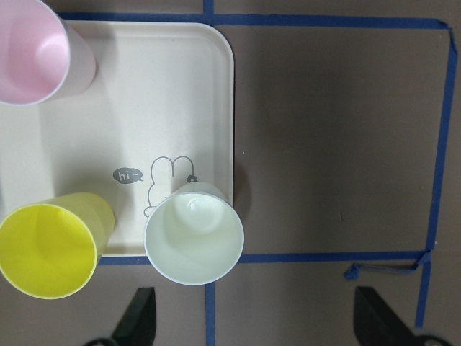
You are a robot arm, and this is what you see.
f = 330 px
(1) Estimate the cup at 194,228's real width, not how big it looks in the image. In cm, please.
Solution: approximately 8.3cm
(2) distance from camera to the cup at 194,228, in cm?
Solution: approximately 30.5cm
